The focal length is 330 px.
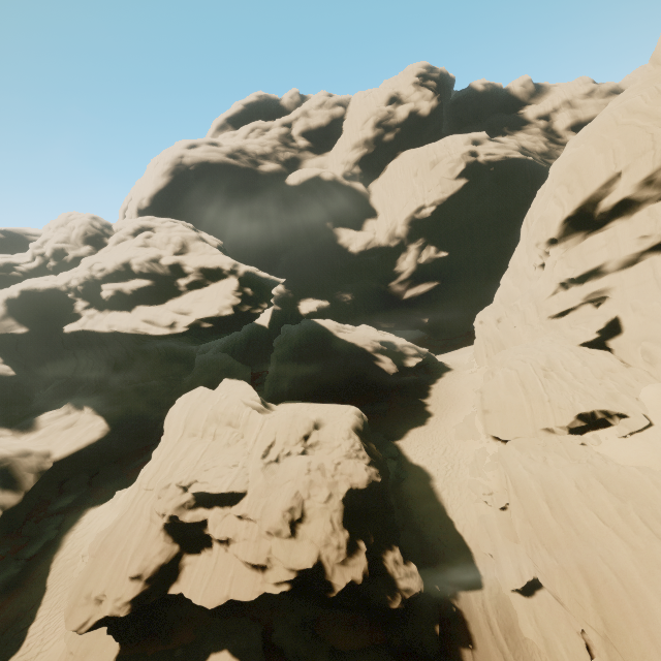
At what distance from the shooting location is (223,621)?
1466 cm

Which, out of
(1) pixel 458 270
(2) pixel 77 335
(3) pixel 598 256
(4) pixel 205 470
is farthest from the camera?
(1) pixel 458 270

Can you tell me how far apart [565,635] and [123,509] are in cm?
2250

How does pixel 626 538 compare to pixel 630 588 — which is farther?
pixel 626 538

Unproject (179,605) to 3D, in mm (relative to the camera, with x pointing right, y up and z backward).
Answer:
(-6713, -12212, -14664)

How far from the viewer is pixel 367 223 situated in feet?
246

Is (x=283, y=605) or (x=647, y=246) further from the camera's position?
(x=647, y=246)

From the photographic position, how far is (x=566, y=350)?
82.8 feet

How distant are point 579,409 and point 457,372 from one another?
23.3 meters

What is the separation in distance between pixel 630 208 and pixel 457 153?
162ft

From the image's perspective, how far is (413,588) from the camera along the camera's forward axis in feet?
47.9

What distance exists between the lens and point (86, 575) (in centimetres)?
1496

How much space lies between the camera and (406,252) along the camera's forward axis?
69.9 metres

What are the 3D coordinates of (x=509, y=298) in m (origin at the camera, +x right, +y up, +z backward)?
(21.59, 3.79, -39.81)

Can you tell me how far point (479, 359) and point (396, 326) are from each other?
26.5m

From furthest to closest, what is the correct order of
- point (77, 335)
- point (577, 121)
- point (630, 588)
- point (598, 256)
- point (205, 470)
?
point (577, 121) → point (77, 335) → point (598, 256) → point (205, 470) → point (630, 588)

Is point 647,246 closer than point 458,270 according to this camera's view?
Yes

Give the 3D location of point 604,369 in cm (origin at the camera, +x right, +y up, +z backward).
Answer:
(1834, -259, -2211)

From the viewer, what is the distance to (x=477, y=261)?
6662cm

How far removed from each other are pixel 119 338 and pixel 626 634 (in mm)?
40280

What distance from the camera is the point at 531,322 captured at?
109 ft

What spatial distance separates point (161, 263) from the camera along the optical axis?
37.2 m

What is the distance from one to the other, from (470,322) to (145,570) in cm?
6640
